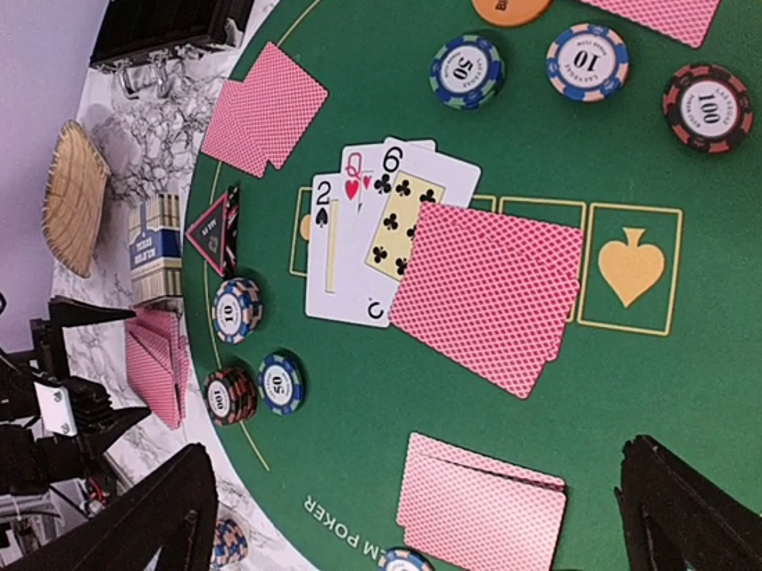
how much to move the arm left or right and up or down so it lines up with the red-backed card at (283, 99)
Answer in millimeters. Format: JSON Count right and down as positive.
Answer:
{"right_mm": -92, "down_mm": -34}
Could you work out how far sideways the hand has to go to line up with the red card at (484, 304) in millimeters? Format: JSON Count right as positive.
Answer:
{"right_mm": 34}
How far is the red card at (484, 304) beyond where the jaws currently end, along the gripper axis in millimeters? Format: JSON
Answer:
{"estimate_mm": 133}
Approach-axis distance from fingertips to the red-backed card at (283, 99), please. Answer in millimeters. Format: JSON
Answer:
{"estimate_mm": 266}
